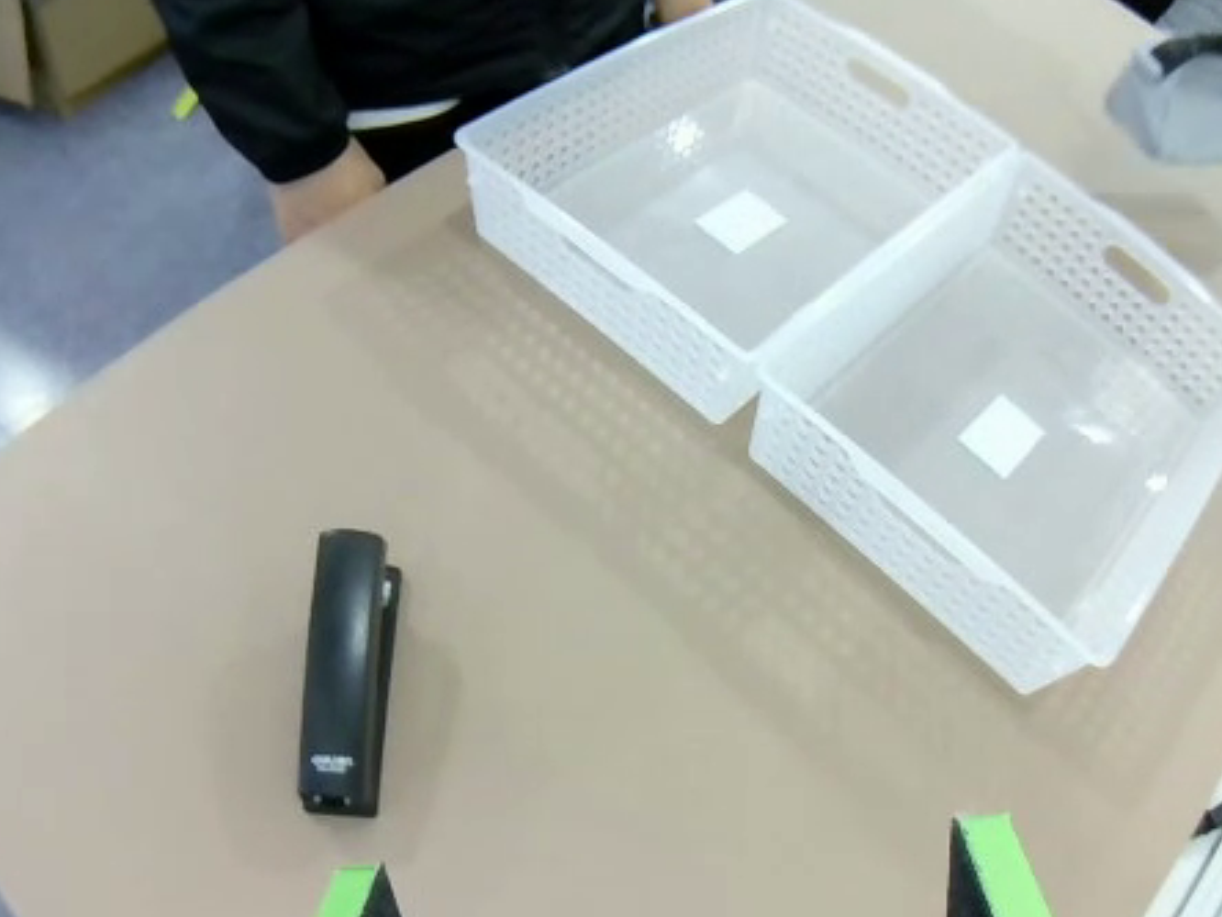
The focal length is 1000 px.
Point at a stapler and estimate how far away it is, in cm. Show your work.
Location: (342, 670)
Edge pixels: (333, 813), (362, 533)
Span in the image = sqrt((362 - 333)**2 + (813 - 533)**2) = 281 px
Actual span ~ 11.7 cm
Depth = focal length * actual span / span in the image = 1000 * 11.7 / 281 = 41.6 cm
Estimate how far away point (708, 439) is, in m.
0.524
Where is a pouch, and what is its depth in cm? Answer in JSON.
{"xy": [1215, 108], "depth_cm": 57.6}
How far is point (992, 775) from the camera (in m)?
0.457
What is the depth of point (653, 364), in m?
0.528
